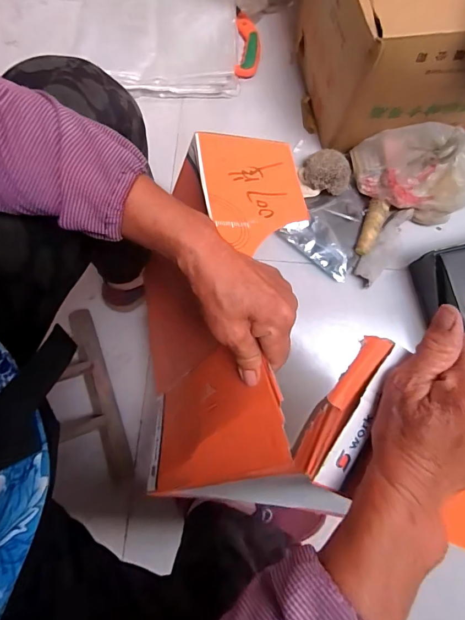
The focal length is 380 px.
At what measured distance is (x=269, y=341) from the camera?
0.293 meters

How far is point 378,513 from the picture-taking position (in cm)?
24.2

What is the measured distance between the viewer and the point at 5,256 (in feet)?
1.120

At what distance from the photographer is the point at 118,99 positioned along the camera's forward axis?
1.018ft

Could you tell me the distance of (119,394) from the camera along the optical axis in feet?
2.330

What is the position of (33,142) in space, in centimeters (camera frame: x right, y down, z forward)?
(-13.3, -11.3, 24.3)

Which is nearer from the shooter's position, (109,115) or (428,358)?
(428,358)

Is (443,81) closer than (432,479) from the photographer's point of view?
No

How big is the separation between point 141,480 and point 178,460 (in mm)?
271

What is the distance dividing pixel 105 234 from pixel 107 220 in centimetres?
1.3

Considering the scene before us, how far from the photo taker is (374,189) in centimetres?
70.0

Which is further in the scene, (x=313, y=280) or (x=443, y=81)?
(x=313, y=280)

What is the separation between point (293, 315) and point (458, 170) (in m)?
0.589

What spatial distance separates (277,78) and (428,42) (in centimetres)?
52.8

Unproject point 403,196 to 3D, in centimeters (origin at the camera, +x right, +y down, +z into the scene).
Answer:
(31.5, -21.3, 66.6)

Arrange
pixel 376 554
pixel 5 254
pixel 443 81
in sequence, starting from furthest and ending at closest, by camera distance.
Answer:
pixel 443 81 > pixel 5 254 > pixel 376 554

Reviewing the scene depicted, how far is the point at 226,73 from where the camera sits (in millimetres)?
742

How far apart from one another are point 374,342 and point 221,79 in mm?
708

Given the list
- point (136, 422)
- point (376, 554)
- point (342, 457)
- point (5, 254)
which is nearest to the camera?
point (376, 554)

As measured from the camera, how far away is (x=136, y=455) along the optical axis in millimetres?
695

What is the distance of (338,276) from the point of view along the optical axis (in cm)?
70.2

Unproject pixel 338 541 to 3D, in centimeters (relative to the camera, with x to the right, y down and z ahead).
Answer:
(6.3, 13.4, 25.0)

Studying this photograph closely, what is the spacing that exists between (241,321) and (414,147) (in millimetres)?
566
